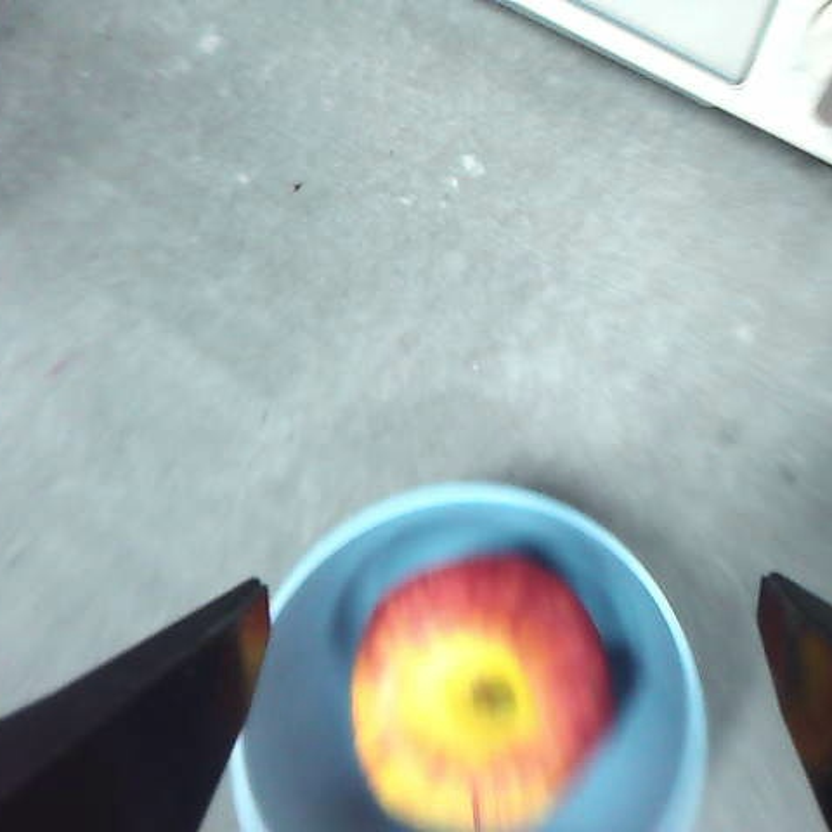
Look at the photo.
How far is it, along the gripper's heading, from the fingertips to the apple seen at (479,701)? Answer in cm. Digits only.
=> 5.2
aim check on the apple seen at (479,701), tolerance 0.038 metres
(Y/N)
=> N.
